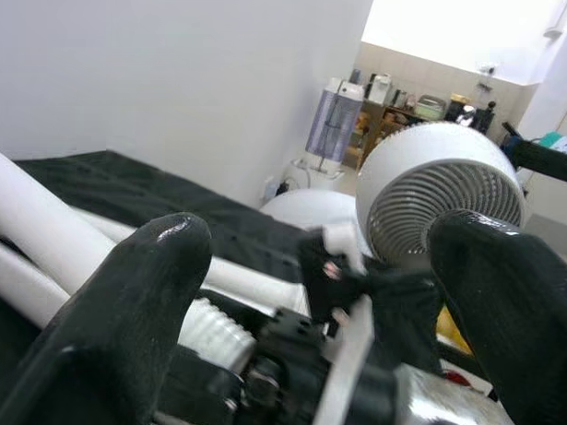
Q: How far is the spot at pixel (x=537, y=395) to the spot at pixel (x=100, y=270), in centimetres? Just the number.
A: 7.9
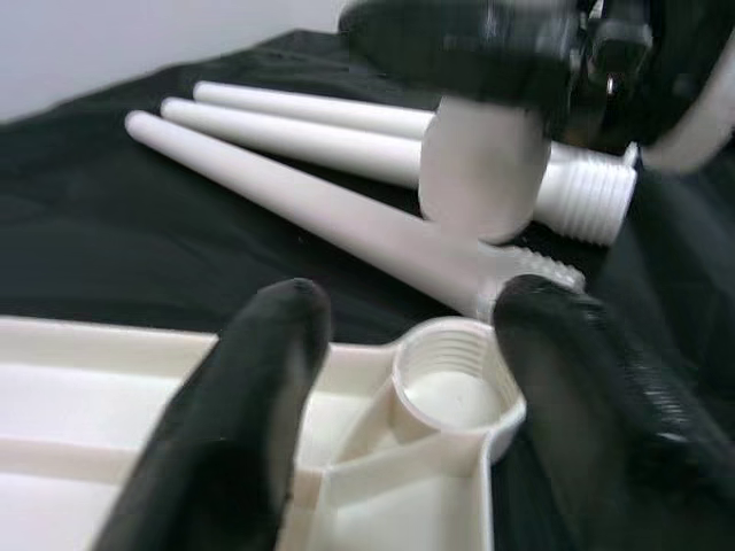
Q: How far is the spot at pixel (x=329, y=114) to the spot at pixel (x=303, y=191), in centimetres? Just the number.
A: 13.5
